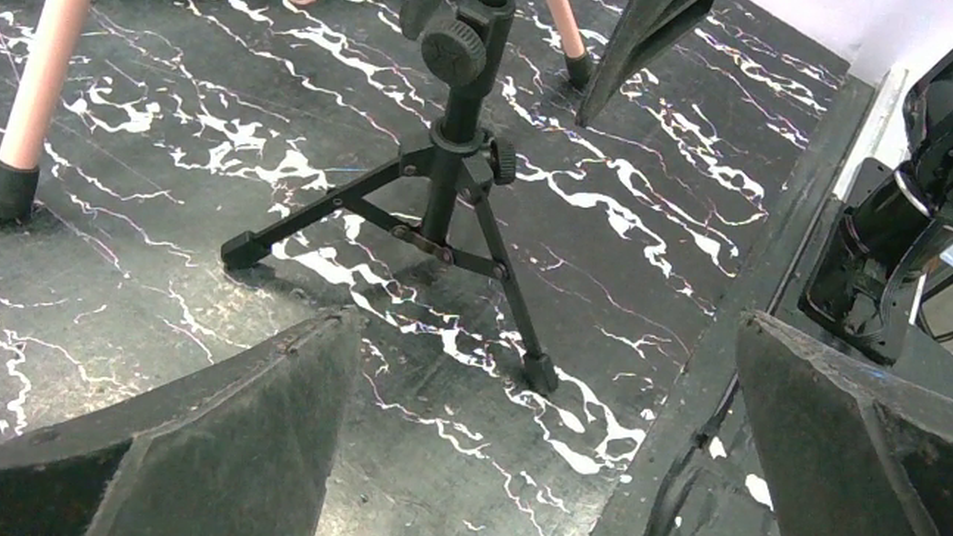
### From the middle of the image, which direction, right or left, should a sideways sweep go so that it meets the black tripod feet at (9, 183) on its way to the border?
left

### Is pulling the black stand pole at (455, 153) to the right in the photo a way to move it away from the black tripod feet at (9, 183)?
yes

